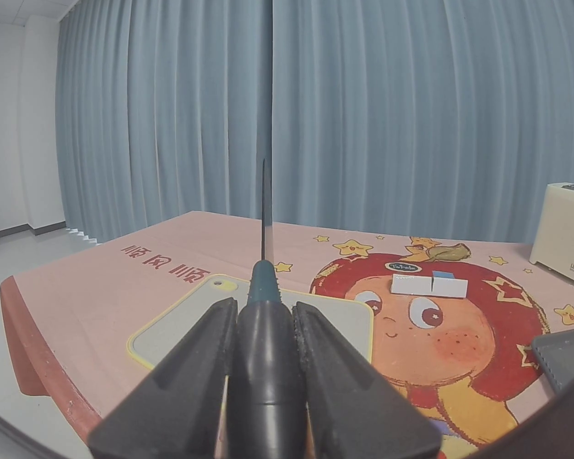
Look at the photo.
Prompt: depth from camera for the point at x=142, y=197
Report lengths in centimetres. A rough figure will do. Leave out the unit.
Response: 158

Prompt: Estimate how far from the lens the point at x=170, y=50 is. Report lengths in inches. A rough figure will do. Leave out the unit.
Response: 44

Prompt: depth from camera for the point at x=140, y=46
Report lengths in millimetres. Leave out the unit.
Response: 1174

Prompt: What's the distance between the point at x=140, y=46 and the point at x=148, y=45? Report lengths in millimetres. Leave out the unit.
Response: 98

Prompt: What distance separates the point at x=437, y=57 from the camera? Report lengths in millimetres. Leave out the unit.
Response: 720

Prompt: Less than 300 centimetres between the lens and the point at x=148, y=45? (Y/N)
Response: Y

